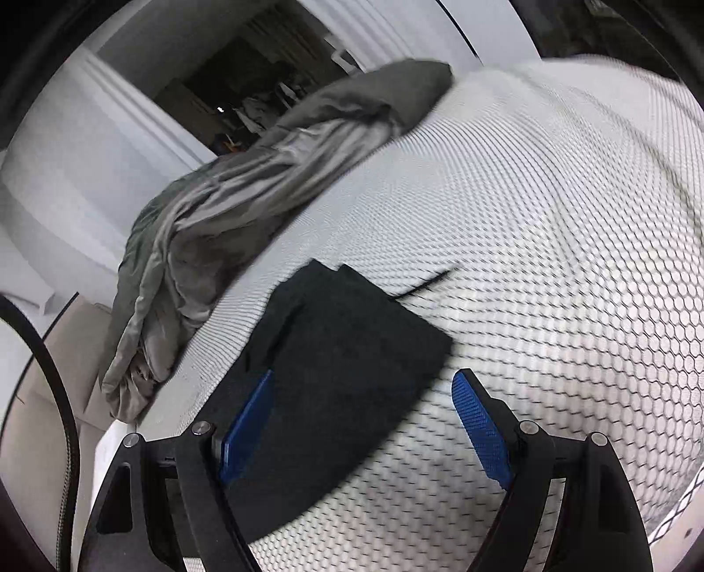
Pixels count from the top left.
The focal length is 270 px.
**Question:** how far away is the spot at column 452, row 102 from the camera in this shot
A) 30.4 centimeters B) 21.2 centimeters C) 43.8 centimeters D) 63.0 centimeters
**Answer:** C) 43.8 centimeters

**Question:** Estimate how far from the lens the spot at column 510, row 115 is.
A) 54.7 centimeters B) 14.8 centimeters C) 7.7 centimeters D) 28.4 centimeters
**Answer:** D) 28.4 centimeters

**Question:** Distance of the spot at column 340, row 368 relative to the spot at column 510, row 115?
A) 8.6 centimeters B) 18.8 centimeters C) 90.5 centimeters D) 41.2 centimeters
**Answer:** D) 41.2 centimeters

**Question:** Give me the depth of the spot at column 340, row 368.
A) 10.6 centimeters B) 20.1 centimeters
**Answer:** B) 20.1 centimeters

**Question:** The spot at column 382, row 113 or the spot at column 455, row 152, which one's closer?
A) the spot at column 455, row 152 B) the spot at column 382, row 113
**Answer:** A) the spot at column 455, row 152

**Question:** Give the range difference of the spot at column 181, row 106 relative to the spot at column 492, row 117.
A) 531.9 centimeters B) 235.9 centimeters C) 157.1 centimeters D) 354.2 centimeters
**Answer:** C) 157.1 centimeters

